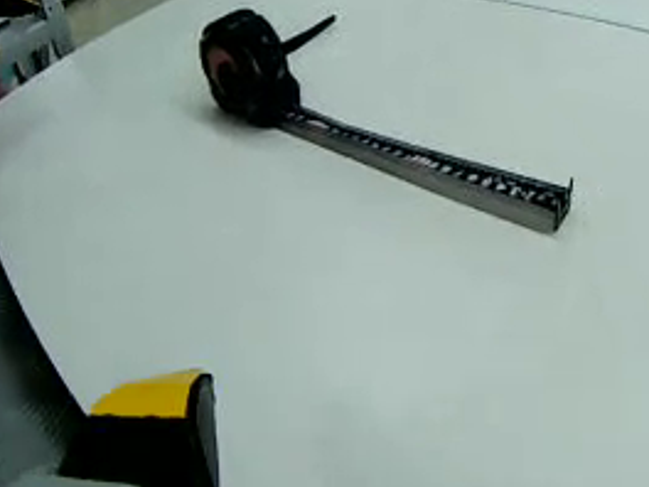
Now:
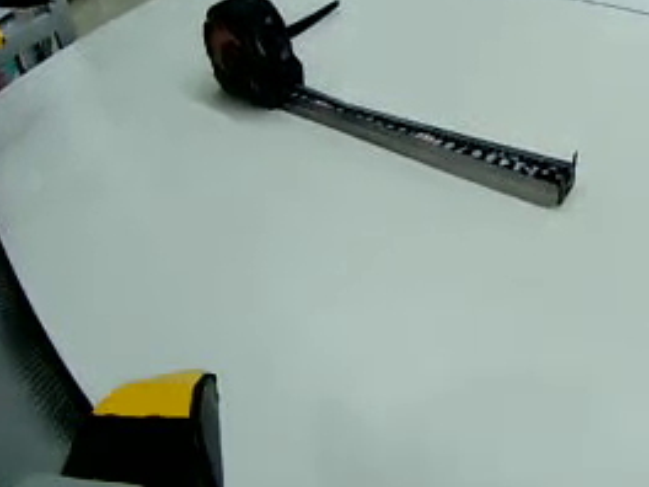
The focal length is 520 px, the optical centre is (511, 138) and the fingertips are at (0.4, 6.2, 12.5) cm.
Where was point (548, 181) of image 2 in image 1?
[544, 207]
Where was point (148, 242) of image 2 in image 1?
[144, 262]
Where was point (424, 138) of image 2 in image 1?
[420, 161]
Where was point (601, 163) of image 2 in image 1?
[597, 184]
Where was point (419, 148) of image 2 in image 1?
[414, 171]
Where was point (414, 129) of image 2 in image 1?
[410, 151]
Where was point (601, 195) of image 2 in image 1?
[598, 219]
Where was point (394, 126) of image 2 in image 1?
[390, 149]
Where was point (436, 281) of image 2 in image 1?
[432, 306]
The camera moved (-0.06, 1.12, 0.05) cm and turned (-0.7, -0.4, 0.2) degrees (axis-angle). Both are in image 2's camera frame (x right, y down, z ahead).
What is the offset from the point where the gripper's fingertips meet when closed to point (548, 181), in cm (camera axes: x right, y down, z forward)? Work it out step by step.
Match in image 1: (544, 207)
Lens distortion: small
Corrected for the turn = (544, 207) rotated by (0.7, 0.4, -0.2) degrees = (548, 200)
Disparity in y = 200 - 181 = 19 px
Pixels from centre = 200 - 138 = 62 px
Depth = (focal length × move down - pixels from centre × move ahead) / disparity = (520 × 1.12 - 62 × 0.05) / 19 = (582.4 - 3.1) / 19 = 579.3 / 19 = 30.5 cm
Right of the camera = (x - centre x) × depth / focal length = (548 - 511) × 30.5 / 520 = 2.2 cm
Down from the camera = (y - centre y) × depth / focal length = (181 - 138) × 30.5 / 520 = 2.5 cm
From the fingertips = (right, down, depth) - fingertips = (2.2, 2.5, 30.5) - (0.4, 6.2, 12.5) = (1.8, -3.7, 18.0) cm
Between the fingers? no
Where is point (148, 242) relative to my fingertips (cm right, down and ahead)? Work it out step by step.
Match in image 1: (144, 262)
Lens distortion: too large to triangulate
Depth ≈ 26.2 cm
Right of the camera ≈ -22.6 cm
Down from the camera ≈ 6.4 cm
From the fingertips = (right, down, depth) - fingertips = (-22.6, 6.4, 26.2) - (0.4, 6.2, 12.5) = (-23.0, 0.2, 13.7) cm
Between the fingers? no
